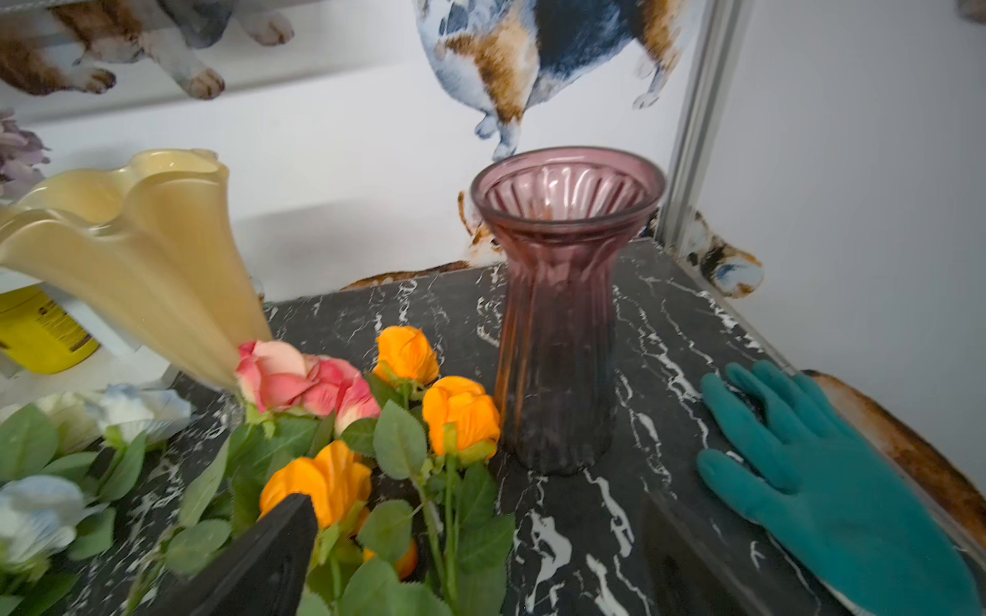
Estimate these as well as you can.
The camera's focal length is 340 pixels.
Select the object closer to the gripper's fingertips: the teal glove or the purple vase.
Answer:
the purple vase
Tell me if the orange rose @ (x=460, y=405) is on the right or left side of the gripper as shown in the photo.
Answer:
left
